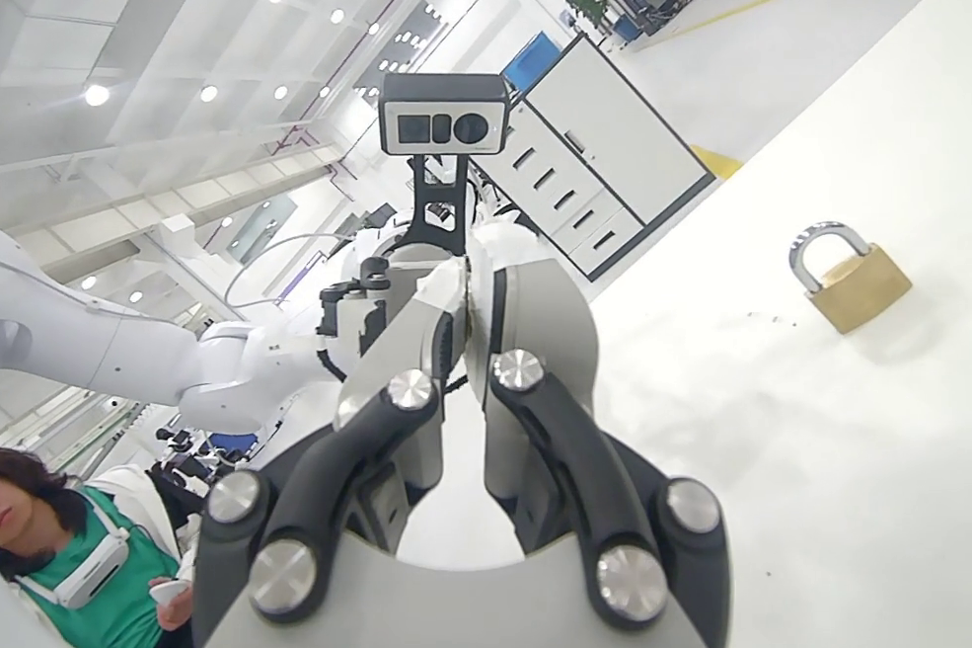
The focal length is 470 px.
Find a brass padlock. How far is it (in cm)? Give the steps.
Location: (867, 282)
Edges: (810, 300), (874, 245)
Size in pixels = √((874 − 810)² + (300 − 245)²) = 84 px
Real size ≈ 4.5 cm
Distance = focal length × real size / size in pixels = 470 × 4.5 / 84 = 25.2 cm
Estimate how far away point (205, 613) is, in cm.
6.3
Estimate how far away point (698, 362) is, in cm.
35.2
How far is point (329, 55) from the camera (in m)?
5.746
